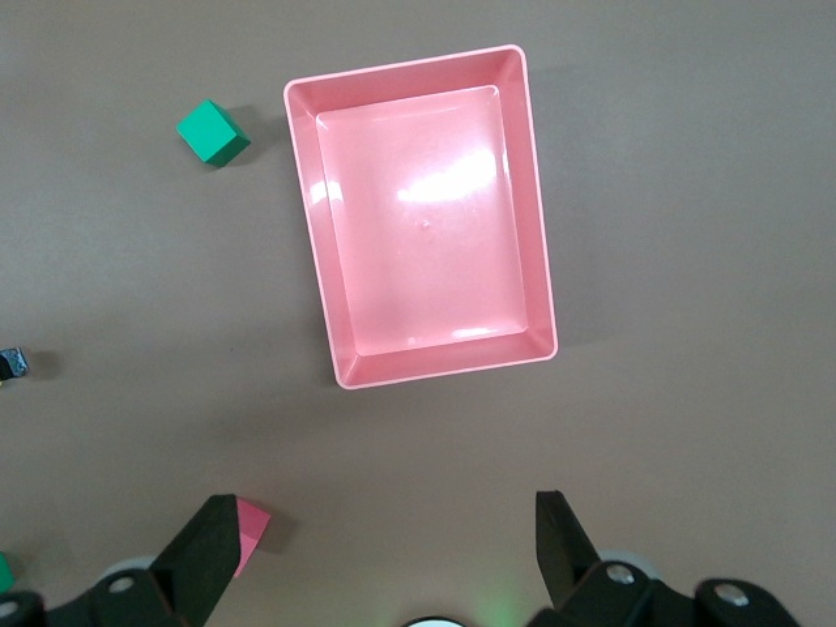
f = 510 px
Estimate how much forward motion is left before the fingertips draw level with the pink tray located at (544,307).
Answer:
roughly 15.6 in
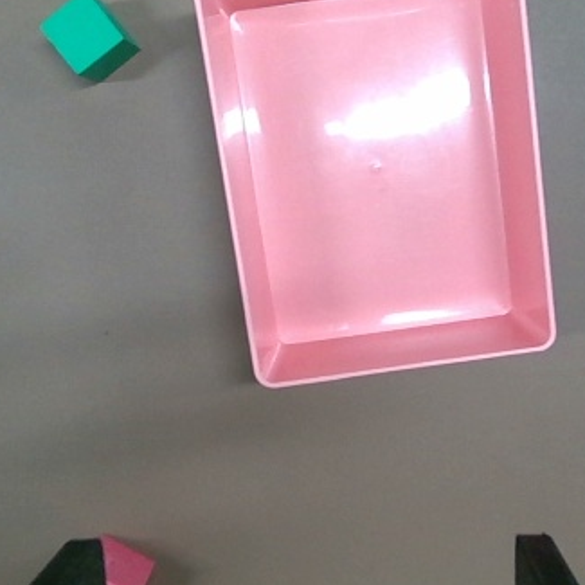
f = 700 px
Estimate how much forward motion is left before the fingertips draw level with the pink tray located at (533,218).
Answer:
roughly 15.7 in
